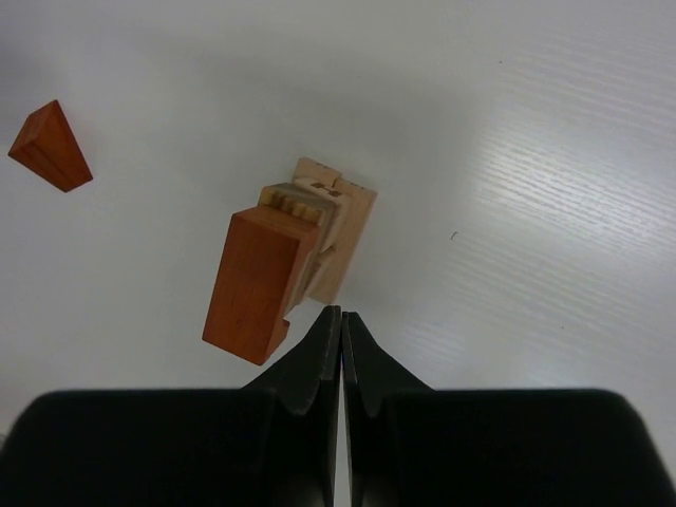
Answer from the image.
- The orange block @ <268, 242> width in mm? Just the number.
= 31
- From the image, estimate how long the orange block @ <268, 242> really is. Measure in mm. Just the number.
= 64
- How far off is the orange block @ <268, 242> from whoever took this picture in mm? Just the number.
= 162
